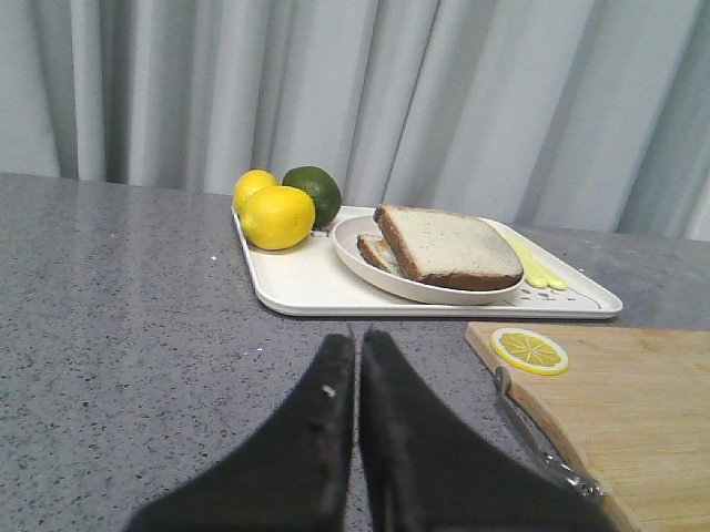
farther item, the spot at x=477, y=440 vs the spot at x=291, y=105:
the spot at x=291, y=105
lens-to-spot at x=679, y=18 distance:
78.2 centimetres
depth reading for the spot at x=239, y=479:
6.5 centimetres
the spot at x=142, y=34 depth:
62.2 centimetres
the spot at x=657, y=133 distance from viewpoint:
89.1 centimetres
